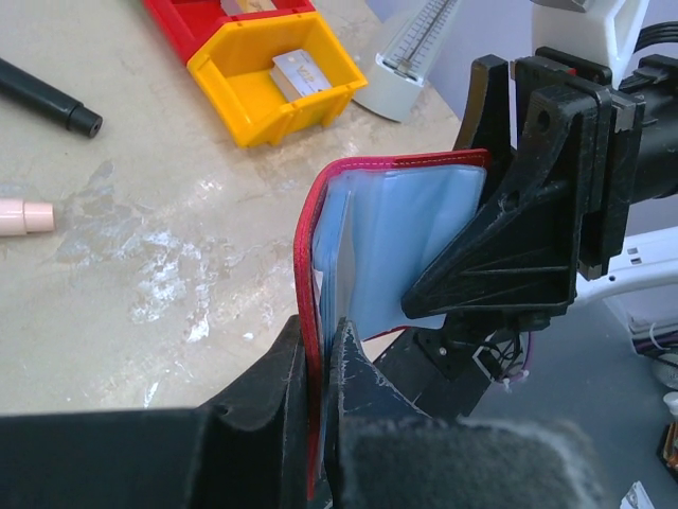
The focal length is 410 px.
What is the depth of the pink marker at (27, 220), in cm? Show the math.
Physical size ~ 2.6 cm
Edges: (27, 202), (27, 232)
Apparent size = 232 - 202 = 30 px
Depth = focal length * physical size / apparent size = 410 * 2.6 / 30 = 35.5 cm
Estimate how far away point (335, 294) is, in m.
0.12
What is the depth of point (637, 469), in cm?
57.7
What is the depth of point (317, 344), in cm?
10.8
